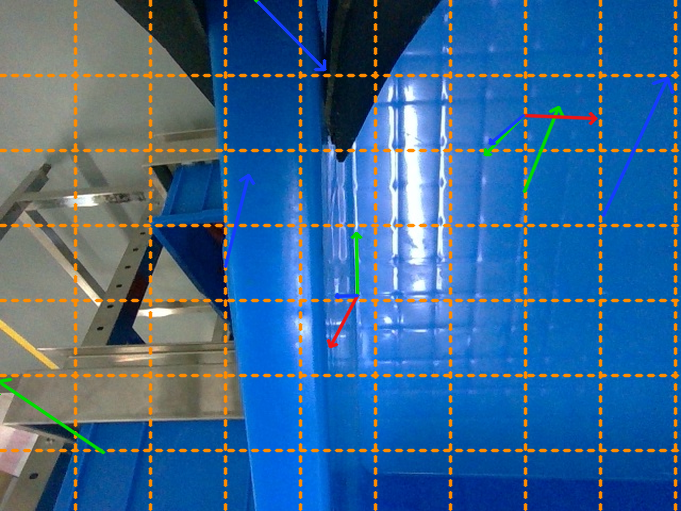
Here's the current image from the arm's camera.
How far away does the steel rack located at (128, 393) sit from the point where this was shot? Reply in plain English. I'd say 21.6 inches.
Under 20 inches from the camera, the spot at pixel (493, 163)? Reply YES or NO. YES
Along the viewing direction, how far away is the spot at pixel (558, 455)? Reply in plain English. About 10.4 inches from the camera.
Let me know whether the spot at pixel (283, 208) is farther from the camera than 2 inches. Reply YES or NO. YES
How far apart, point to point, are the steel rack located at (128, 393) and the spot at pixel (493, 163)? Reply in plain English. About 21.0 inches, straight-line.
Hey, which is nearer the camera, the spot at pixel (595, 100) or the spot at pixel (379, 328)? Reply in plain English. The spot at pixel (595, 100), I think.
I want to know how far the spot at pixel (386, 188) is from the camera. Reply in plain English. 8.8 inches from the camera.
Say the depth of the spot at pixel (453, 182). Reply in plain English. It's roughly 8.7 inches from the lens.
